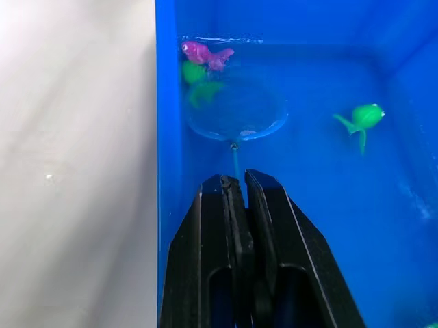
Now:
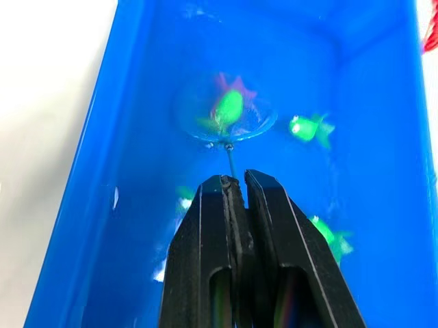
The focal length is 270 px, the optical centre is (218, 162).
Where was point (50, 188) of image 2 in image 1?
[145, 298]
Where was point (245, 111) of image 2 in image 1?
moved
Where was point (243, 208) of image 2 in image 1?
on the gripper
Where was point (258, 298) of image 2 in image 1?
on the gripper
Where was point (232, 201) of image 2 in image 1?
on the gripper
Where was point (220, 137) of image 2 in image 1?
moved
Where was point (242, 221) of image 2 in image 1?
on the gripper
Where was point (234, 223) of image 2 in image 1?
on the gripper
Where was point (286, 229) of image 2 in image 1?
on the gripper
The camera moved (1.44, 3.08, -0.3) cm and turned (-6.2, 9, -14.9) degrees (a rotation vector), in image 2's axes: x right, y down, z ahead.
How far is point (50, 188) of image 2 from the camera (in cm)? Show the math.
Same point in image 1: (145, 298)
Lens distortion: small
Without the rotation = (145, 298) rotated by (6.2, -9, 14.9) degrees = (72, 242)
Parallax in y = 242 - 188 = 54 px
Pixels from centre = 242 - 162 = 80 px
Depth = (focal length · move down - pixels from centre · move ahead) / parallax = (270 · 3.08 - 80 · (-0.3)) / 54 = (831.6 - (-24)) / 54 = 855.6 / 54 = 15.8 cm
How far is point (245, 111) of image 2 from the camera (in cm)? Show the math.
Same point in image 1: it moved, so can't triangulate
Depth by eye ≈ 19.0 cm
